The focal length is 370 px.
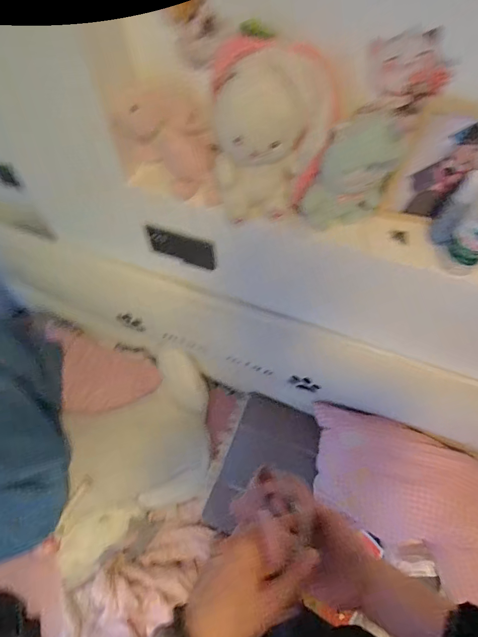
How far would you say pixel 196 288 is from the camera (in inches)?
39.47

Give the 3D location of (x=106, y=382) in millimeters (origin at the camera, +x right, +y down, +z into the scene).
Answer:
(-454, 220, 1280)

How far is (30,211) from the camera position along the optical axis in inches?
50.81

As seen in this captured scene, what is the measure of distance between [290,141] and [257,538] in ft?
1.793

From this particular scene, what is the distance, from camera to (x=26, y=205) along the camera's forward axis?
128.0 cm

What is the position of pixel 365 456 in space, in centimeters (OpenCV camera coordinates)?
(34.5, 37.9, 102.5)

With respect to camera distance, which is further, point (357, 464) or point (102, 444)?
point (102, 444)

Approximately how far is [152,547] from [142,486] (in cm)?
17.0

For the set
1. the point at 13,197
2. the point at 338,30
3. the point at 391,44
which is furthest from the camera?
the point at 13,197

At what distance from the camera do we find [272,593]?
1.025 feet

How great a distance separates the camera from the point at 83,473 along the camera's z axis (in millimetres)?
1115

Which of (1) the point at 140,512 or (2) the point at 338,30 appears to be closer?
(2) the point at 338,30

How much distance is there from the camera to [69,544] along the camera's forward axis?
1.077 metres

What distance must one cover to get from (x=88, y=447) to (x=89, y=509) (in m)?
0.176

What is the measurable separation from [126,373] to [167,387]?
0.156 m

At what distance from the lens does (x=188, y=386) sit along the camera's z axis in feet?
4.157

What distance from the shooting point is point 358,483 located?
1019 mm

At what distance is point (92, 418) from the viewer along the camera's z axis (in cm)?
119.5

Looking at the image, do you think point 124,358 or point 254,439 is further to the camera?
point 124,358

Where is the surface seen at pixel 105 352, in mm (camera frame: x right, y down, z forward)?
(-485, 125, 1358)

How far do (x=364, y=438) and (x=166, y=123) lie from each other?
90.9cm

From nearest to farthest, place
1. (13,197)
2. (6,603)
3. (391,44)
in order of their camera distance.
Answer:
1. (391,44)
2. (6,603)
3. (13,197)

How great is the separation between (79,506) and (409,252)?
1.115 metres
